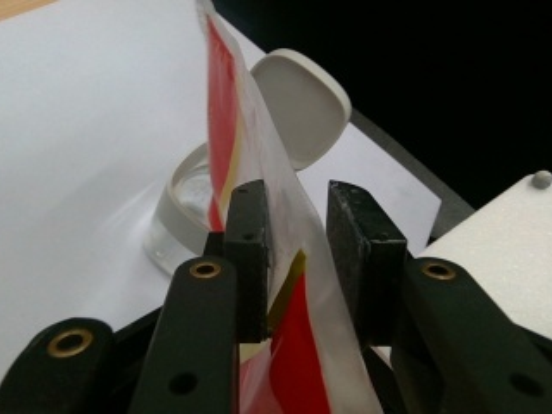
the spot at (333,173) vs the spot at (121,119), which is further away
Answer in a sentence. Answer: The farther one is the spot at (333,173).
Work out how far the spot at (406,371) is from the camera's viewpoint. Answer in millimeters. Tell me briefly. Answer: 74 mm.
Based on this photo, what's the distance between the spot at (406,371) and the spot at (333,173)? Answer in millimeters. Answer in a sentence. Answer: It's about 390 mm.
